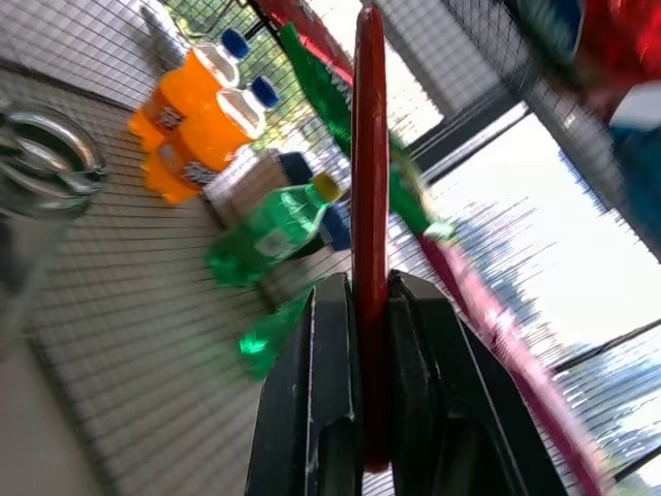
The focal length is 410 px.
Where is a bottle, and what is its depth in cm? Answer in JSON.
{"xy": [210, 69], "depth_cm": 38.6}
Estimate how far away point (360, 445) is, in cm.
6.0
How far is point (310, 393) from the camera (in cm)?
6.1
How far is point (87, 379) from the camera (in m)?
0.24
